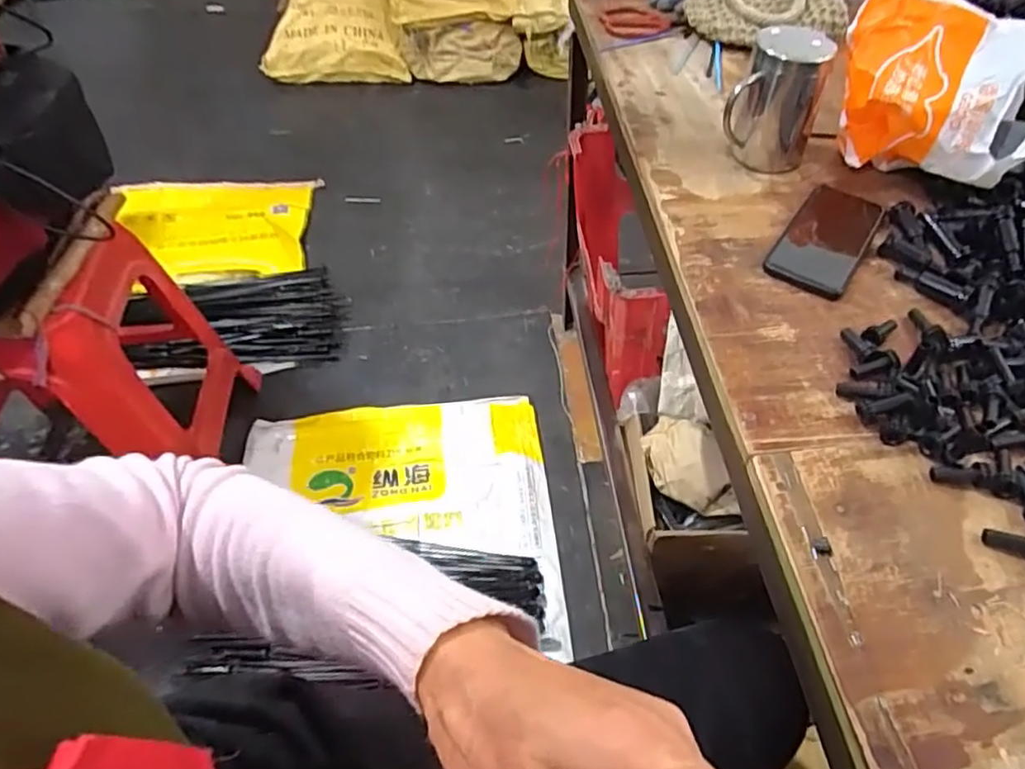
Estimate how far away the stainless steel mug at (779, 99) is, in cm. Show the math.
Edges: (799, 25), (750, 170)
Physical size: about 15.6 cm
Size in pixels = sqrt((799 - 750)^2 + (170 - 25)^2) = 153 px
Focal length: about 640 px
Distance from the camera = focal length * physical size / size in pixels = 640 * 15.6 / 153 = 65.3 cm
